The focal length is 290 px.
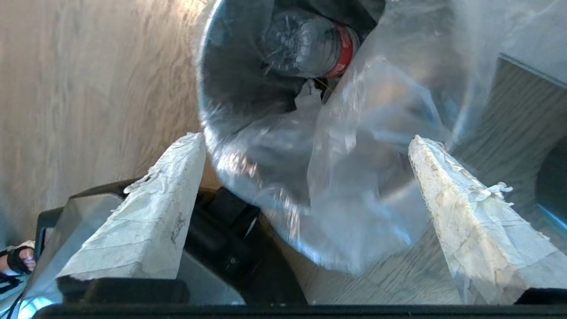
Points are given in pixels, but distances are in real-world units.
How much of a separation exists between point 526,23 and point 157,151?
0.705 m

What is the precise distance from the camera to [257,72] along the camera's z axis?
10.97 inches

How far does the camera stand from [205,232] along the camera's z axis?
1.308 ft

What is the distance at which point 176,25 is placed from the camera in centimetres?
57.0

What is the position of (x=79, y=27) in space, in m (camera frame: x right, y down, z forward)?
(-0.489, -0.319, 0.667)

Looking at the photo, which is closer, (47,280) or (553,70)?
(553,70)

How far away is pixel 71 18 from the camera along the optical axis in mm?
671

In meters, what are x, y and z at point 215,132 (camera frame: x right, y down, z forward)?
(-0.056, -0.024, 0.231)

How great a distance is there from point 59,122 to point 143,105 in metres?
0.326

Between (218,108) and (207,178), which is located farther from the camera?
(207,178)

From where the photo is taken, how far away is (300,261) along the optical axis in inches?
23.57

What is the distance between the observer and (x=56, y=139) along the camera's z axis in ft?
2.635

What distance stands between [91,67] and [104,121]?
13.0 cm

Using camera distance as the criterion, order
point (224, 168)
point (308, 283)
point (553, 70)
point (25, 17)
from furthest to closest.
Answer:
point (25, 17)
point (308, 283)
point (553, 70)
point (224, 168)

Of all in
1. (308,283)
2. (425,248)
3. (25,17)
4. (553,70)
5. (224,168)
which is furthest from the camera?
(25,17)

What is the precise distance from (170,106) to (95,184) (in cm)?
37.7

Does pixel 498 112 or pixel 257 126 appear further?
pixel 498 112

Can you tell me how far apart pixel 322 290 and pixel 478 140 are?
403 millimetres

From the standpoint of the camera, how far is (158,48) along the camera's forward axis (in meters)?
0.600

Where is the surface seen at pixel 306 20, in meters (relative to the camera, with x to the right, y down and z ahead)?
(0.020, -0.137, 0.275)

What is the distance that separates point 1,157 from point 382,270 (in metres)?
1.198

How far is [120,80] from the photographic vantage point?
2.153ft
